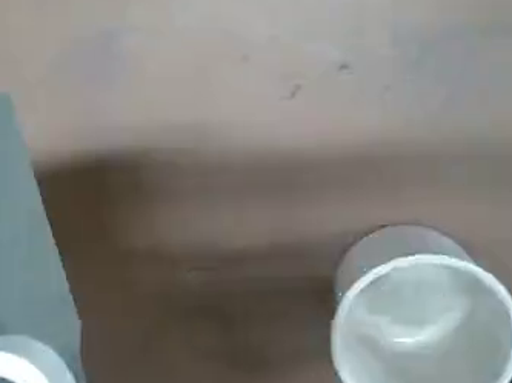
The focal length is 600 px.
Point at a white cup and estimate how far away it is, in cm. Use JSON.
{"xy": [426, 337], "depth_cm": 39.0}
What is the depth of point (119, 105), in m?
0.389
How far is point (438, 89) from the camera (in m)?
0.351
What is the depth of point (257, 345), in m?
0.417
